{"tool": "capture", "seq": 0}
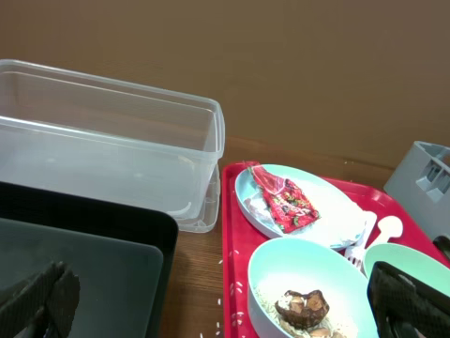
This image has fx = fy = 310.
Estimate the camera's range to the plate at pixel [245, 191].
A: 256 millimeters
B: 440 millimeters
B
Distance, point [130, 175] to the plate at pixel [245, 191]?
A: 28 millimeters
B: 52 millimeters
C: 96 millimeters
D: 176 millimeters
D
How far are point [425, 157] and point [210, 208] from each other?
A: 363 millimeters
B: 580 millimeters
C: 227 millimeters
A
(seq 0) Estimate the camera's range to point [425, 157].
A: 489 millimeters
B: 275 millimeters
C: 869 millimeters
A
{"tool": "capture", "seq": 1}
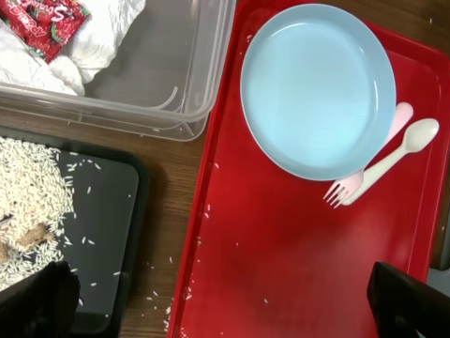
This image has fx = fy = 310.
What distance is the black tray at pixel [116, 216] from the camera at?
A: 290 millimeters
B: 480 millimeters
A
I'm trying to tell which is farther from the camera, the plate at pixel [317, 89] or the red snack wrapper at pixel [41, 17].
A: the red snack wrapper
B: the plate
B
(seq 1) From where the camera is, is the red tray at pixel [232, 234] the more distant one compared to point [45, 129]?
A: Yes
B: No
A
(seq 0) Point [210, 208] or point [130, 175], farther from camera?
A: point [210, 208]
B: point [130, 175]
A
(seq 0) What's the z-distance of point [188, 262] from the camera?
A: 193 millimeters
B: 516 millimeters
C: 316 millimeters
C
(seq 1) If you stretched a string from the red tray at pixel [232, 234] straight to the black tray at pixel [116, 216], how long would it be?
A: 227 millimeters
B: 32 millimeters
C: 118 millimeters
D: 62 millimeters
C
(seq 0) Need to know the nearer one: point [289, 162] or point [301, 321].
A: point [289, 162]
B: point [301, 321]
B
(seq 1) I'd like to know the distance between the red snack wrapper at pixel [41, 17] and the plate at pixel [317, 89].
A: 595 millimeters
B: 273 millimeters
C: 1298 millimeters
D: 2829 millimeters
B
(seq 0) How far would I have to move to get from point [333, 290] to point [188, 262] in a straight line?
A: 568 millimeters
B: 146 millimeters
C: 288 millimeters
B
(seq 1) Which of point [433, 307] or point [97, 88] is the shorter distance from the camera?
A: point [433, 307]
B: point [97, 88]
A
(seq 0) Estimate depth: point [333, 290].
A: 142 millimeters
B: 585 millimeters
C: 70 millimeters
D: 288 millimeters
D
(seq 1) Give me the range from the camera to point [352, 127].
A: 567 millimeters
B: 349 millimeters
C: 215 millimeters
B
